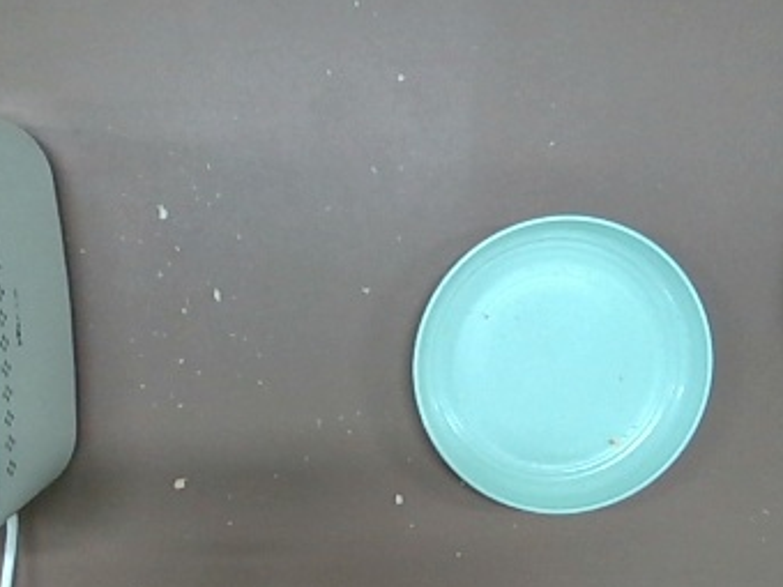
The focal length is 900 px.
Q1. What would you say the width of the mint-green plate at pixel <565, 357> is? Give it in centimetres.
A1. around 19.9cm

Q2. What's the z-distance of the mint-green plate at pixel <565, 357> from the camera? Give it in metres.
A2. around 0.601m

